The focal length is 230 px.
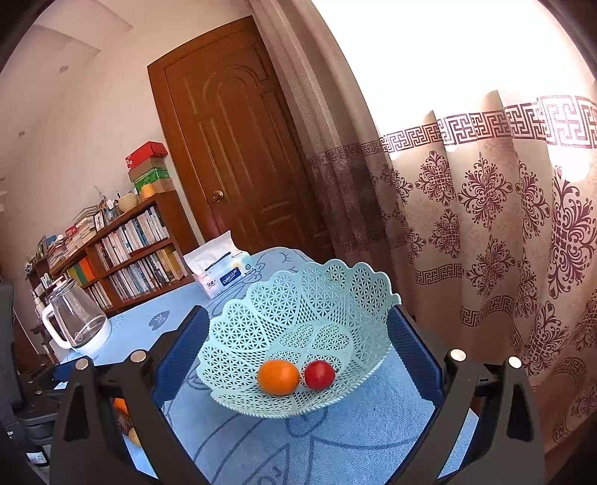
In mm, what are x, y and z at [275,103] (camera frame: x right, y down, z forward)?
(-122, -848, 1186)

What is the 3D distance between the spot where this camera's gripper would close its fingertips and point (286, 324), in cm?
17.9

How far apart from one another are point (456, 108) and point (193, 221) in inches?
57.17

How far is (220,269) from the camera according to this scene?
18.28 inches

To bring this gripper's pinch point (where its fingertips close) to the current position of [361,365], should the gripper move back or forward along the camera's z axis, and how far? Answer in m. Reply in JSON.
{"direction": "forward", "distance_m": 0.056}

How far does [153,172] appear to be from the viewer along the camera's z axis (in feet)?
3.690

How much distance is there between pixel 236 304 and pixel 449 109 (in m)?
0.453

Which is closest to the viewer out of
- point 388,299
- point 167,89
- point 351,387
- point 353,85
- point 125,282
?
point 351,387

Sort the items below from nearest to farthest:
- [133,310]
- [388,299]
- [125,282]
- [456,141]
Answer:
[388,299] < [456,141] < [133,310] < [125,282]

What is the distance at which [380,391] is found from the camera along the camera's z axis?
160 mm

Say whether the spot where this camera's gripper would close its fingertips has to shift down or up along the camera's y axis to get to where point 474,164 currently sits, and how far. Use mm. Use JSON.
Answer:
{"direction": "up", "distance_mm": 172}

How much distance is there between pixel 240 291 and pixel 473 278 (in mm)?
475

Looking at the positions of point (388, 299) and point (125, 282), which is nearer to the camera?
point (388, 299)

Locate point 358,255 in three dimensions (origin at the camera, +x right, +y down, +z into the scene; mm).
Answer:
(279, 50, 1006)

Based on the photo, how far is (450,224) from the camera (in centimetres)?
52.8

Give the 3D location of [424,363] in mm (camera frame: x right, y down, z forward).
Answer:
(48, 44, 67)

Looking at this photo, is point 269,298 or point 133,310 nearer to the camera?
point 269,298

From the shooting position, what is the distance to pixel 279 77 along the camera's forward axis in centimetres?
92.1

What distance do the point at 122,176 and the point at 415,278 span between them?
1755 millimetres

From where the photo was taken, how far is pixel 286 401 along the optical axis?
0.573 ft

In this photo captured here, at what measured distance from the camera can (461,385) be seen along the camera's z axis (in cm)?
4.7

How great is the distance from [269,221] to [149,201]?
736 millimetres

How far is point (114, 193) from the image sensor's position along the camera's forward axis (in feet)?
3.950

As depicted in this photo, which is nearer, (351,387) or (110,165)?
(351,387)

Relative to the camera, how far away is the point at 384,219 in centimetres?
89.0

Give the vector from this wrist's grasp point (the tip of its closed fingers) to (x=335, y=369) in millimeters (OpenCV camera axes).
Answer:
(38, 88, 73)

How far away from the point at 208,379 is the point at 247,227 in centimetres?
126.3
